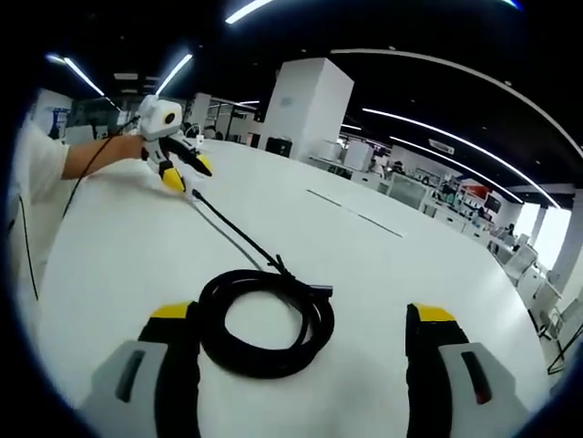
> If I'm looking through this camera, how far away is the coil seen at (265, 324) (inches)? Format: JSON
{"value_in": 4.9}
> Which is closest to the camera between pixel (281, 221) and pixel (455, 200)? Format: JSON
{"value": "pixel (281, 221)"}
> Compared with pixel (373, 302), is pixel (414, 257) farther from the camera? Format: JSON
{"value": true}
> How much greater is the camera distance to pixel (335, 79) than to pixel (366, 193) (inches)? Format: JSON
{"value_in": 75.8}
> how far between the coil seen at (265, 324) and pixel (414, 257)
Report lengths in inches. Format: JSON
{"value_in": 11.9}
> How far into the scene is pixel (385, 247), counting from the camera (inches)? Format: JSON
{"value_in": 12.5}
